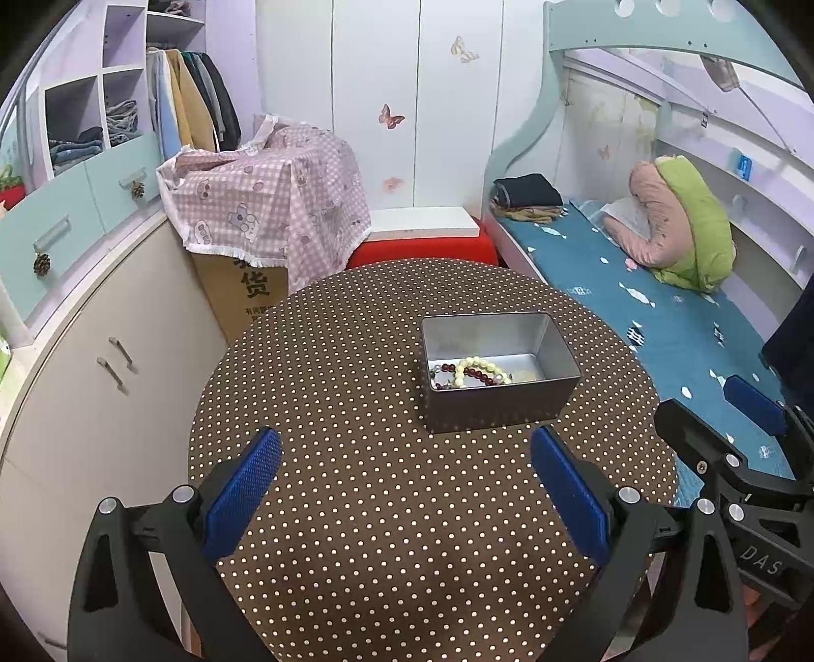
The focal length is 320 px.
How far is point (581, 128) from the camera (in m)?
1.256
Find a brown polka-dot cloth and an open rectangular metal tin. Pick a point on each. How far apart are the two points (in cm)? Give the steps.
Brown polka-dot cloth: at (355, 483), depth ≈ 26.0 cm
Open rectangular metal tin: at (496, 410), depth ≈ 27.4 cm
Difference in the image plane ≈ 14.3 cm
Depth difference = 27.4 - 26.0 = 1.4 cm
Straight-line distance = sqrt(difference in the image plane^2 + depth difference^2) = sqrt(14.3^2 + 1.4^2) = 14.4 cm
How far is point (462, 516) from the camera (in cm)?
23.6
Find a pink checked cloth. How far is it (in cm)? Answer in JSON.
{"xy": [265, 203], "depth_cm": 75.8}
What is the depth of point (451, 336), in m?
0.337
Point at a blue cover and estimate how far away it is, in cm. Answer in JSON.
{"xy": [635, 305], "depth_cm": 92.5}
